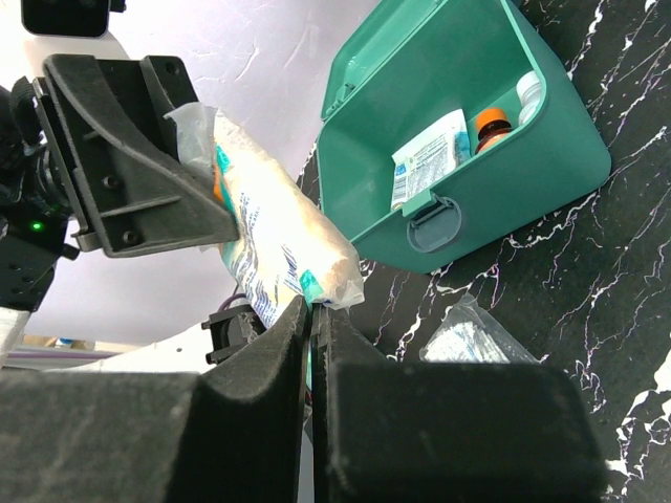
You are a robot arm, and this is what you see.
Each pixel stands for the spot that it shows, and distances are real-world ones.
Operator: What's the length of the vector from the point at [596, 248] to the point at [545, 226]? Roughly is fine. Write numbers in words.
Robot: two inches
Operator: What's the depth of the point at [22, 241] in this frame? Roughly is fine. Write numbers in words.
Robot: ten inches
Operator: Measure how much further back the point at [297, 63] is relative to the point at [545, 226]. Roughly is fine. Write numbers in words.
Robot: twelve inches
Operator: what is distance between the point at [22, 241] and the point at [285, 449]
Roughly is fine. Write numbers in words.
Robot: eleven inches
